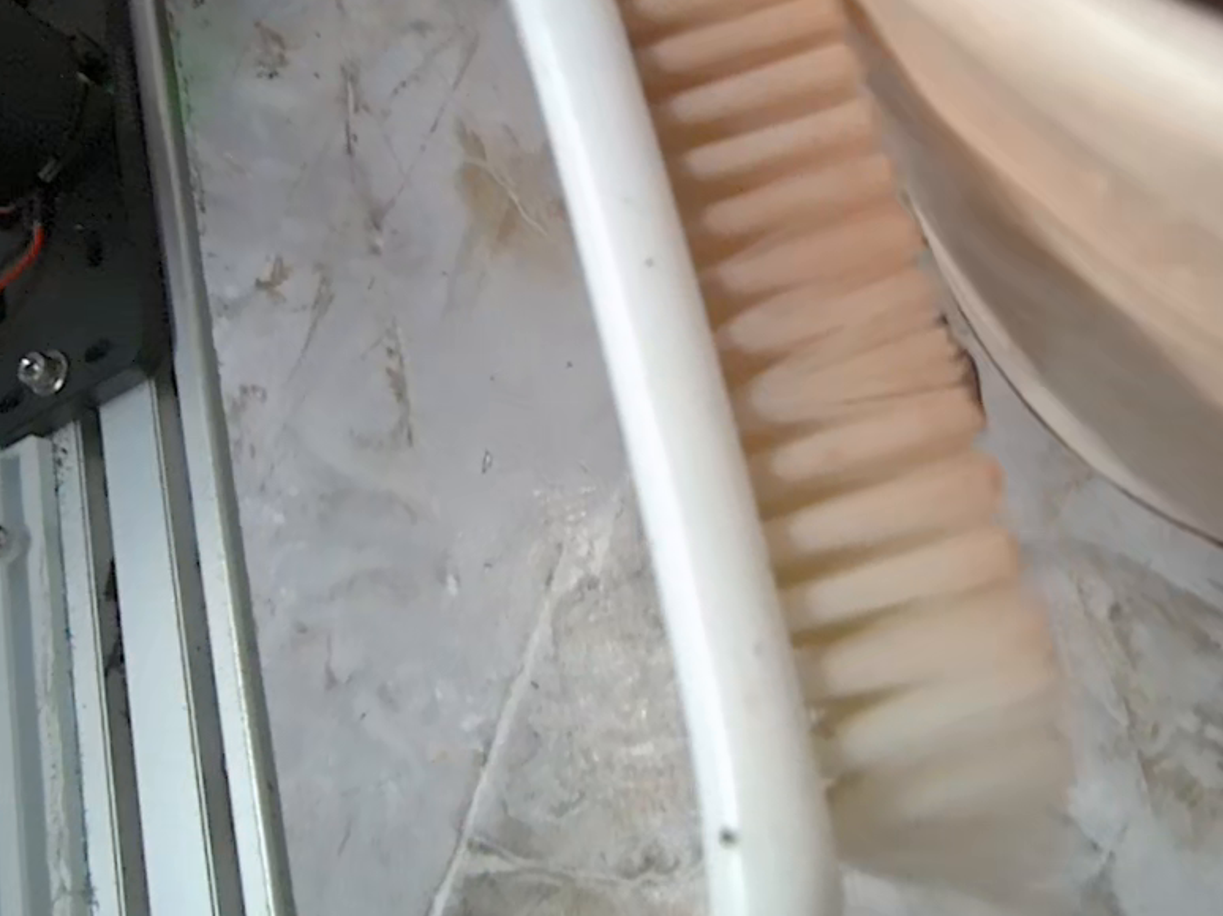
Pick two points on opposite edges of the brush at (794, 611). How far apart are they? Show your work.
Real size ~ 3.1 cm
Edges: (665, 630), (1020, 579)
Size in the image = sqrt((1020 - 665)**2 + (630 - 579)**2) = 359 px
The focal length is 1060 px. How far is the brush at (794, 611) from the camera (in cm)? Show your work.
Distance from the camera = focal length * real size / size in the image = 1060 * 3.1 / 359 = 9.2 cm
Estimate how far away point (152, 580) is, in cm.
31.1
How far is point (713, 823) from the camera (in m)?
0.080
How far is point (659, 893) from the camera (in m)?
0.241
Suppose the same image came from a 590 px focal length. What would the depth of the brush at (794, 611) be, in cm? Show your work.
Distance from the camera = focal length * real size / size in the image = 590 * 3.1 / 359 = 5.1 cm
